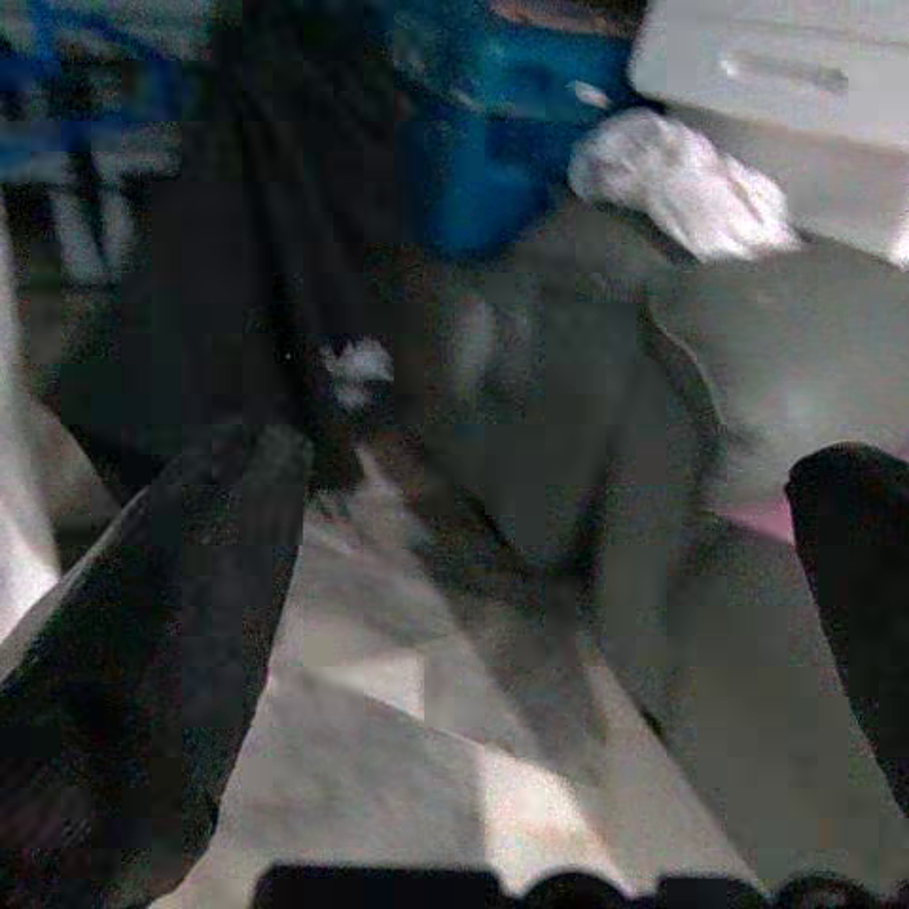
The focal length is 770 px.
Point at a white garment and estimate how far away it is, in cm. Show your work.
Position in the image: (642, 161)
Opposite edges: (587, 138), (798, 245)
Apparent size = √((798 − 587)² + (245 − 138)²) = 237 px
Real size ≈ 25.9 cm
Distance from the camera = focal length × real size / apparent size = 770 × 25.9 / 237 = 84.1 cm
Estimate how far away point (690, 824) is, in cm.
85.6
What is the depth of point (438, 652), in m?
0.999
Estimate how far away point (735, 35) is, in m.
0.782
